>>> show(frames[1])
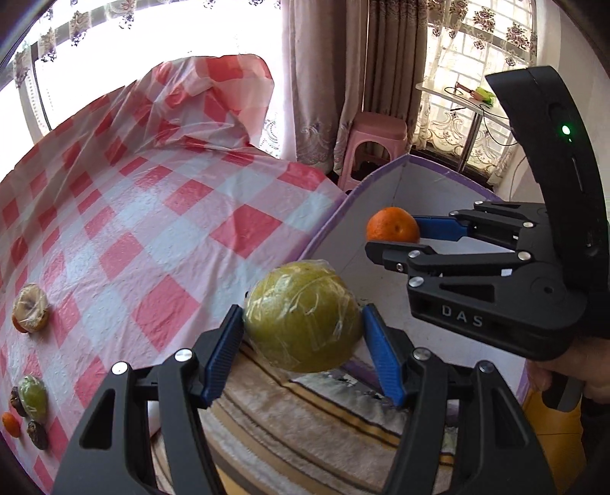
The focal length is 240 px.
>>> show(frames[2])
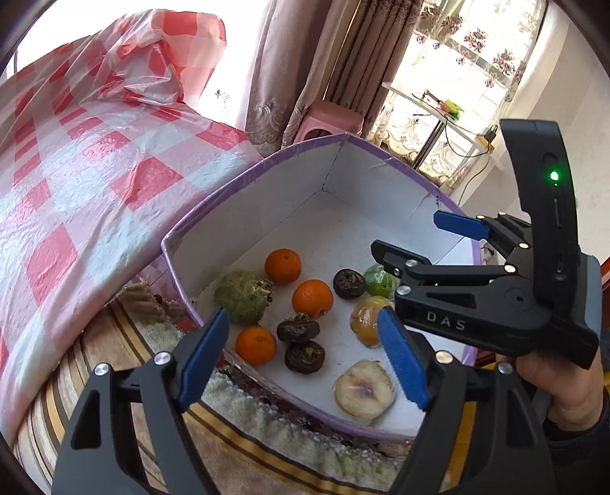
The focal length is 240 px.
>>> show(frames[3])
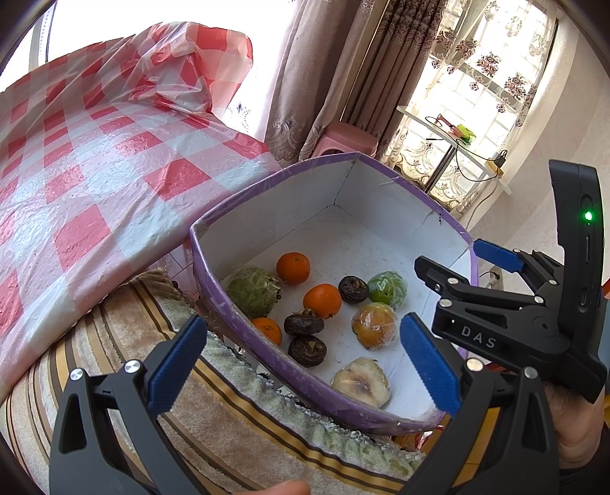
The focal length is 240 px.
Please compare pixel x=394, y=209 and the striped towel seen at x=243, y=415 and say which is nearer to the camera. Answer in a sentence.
Weighing pixel x=394, y=209 against the striped towel seen at x=243, y=415 for camera distance, the nearer is the striped towel seen at x=243, y=415.
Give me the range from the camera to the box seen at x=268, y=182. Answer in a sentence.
The picture puts the box seen at x=268, y=182 at a depth of 0.234 m.
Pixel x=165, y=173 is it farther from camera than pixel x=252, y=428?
yes
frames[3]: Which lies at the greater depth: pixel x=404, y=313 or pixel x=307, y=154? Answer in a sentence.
Between pixel x=307, y=154 and pixel x=404, y=313, the one that lies farther from the camera is pixel x=307, y=154.
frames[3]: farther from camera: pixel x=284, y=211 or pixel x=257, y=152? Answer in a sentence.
Looking at pixel x=284, y=211 and pixel x=257, y=152, the one further back is pixel x=284, y=211.
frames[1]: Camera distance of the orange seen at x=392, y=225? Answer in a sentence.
The estimated depth of the orange seen at x=392, y=225 from the camera is 0.156 m.
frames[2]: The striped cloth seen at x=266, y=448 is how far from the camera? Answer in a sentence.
The distance from the camera to the striped cloth seen at x=266, y=448 is 0.092 m.
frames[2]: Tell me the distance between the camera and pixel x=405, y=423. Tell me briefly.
Pixel x=405, y=423 lies at roughly 0.183 m from the camera.
